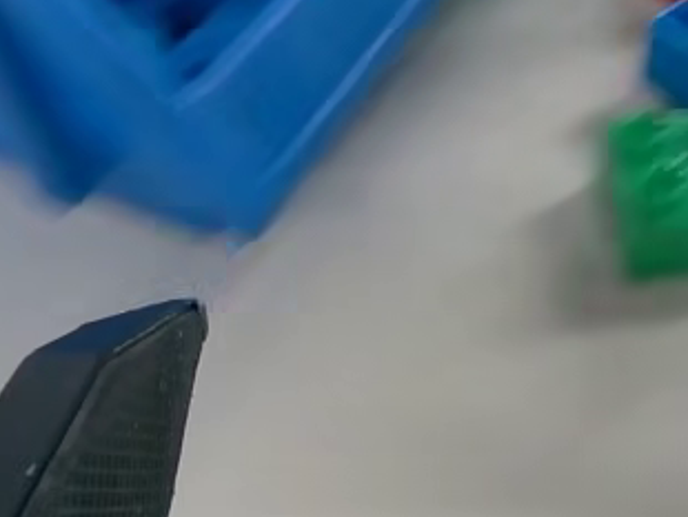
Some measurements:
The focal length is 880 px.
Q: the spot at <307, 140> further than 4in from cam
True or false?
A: True.
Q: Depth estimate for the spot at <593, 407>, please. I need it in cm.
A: I'd estimate 17cm.
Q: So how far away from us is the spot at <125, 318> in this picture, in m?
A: The spot at <125, 318> sits about 0.09m away.
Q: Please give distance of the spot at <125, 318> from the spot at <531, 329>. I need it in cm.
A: About 11cm apart.
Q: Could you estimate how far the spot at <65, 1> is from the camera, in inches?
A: The spot at <65, 1> sits about 6in away.
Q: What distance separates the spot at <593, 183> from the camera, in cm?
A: Roughly 21cm.
